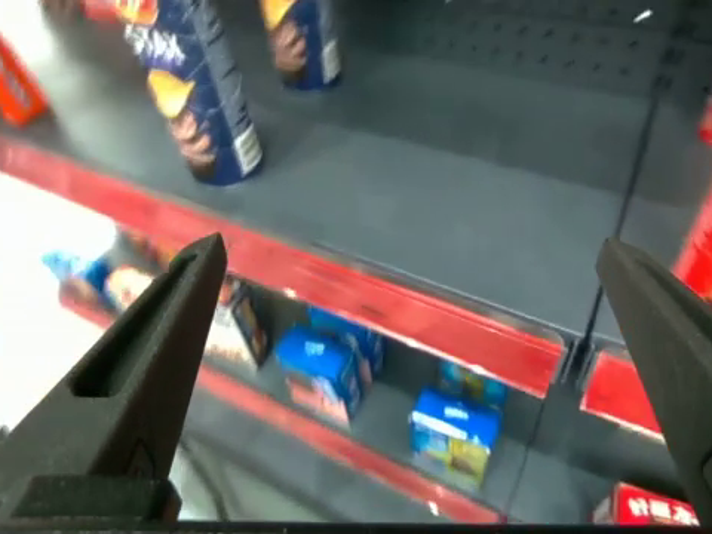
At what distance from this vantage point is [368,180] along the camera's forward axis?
1.336 ft

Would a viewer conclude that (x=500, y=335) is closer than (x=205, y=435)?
Yes

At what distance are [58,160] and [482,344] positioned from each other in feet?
1.434

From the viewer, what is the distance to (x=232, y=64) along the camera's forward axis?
36.3cm

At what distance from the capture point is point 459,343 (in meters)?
0.320

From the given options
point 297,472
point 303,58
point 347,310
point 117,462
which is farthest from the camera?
point 297,472

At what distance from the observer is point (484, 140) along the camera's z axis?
0.421m

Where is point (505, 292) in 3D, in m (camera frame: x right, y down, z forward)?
(0.098, 0.017, 0.315)

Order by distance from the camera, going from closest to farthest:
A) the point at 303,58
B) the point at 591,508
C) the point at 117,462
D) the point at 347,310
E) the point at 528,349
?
the point at 117,462 → the point at 528,349 → the point at 347,310 → the point at 303,58 → the point at 591,508

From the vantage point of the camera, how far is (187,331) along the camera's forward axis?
0.101m

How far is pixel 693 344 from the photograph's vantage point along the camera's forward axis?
84 mm

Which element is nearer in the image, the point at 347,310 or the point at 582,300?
the point at 582,300

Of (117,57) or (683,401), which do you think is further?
(117,57)

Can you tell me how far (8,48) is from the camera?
0.496 meters

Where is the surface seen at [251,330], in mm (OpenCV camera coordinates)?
(-156, 95, 737)

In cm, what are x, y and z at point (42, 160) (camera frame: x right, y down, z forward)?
(-31.2, -10.6, 49.6)

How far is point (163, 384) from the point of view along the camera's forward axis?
0.089 metres

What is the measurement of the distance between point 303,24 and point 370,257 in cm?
25.4

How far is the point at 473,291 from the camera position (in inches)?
12.55

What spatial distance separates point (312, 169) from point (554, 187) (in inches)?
7.95

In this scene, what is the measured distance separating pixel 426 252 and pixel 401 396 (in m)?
0.425

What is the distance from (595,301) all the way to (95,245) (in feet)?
3.101
